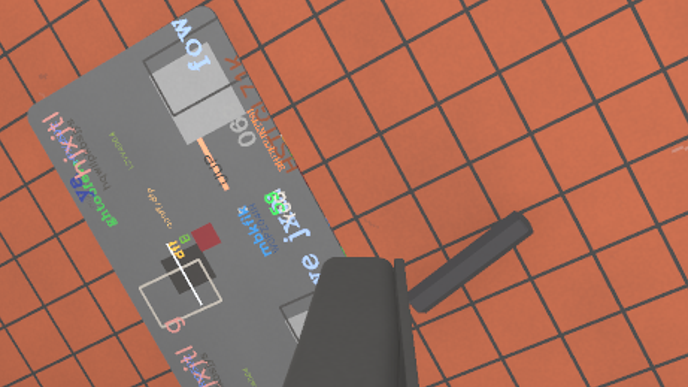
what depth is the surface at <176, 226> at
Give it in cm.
around 20.5 cm
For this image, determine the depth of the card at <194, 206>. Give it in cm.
around 20.2 cm
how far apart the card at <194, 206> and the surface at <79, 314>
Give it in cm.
around 4.4 cm
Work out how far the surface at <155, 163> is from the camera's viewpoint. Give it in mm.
around 202 mm
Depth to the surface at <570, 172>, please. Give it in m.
around 0.179 m
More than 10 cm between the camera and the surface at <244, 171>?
yes
